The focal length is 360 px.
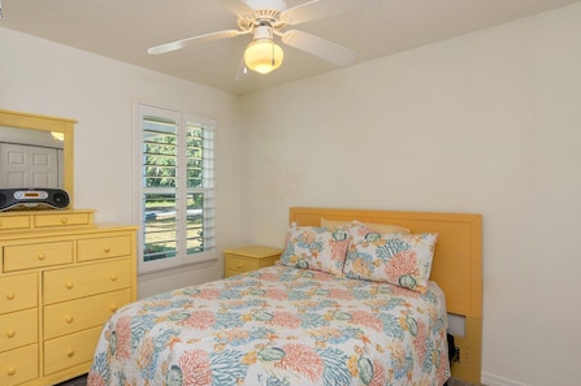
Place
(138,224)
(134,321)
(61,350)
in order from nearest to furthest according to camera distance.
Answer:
(134,321) < (61,350) < (138,224)

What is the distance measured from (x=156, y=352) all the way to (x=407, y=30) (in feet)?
8.34

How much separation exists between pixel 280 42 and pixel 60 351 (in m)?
2.57

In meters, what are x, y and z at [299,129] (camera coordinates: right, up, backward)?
(0.07, 0.63, -3.66)

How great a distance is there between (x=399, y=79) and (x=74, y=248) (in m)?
2.75

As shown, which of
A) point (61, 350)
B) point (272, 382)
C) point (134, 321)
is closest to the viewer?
point (272, 382)

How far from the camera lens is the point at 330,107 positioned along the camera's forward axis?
3.45 metres

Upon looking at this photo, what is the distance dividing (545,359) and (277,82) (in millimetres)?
3077

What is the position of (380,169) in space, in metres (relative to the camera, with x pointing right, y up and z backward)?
(0.74, 0.19, -3.16)

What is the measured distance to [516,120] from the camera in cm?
257

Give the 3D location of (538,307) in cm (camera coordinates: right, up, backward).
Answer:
(157, -74, -249)

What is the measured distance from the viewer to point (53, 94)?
261 centimetres

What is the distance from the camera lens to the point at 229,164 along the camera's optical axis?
13.2ft

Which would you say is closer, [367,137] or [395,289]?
[395,289]

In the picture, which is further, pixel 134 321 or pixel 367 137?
pixel 367 137

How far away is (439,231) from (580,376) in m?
1.13

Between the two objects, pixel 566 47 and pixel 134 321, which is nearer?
pixel 134 321

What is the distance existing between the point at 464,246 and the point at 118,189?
2.75 m

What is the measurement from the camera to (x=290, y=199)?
374 cm

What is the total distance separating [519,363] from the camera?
8.31 feet

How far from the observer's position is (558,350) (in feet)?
7.93

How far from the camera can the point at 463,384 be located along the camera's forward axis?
265 cm

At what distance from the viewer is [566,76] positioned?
242cm
